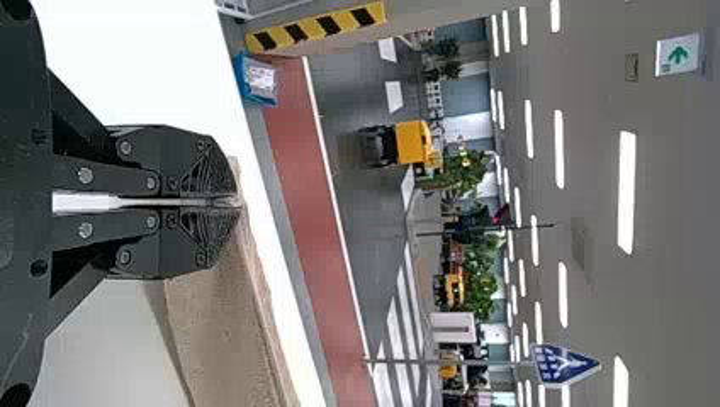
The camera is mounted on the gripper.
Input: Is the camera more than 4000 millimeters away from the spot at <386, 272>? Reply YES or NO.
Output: YES
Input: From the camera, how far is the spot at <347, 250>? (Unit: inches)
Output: 134.7 inches
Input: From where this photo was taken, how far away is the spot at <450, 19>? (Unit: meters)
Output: 2.255 meters
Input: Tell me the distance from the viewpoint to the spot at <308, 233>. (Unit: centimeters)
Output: 262.7 centimeters
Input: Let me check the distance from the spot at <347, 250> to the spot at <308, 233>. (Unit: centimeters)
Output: 86.3 centimeters
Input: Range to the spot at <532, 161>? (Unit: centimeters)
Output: 814.5 centimeters
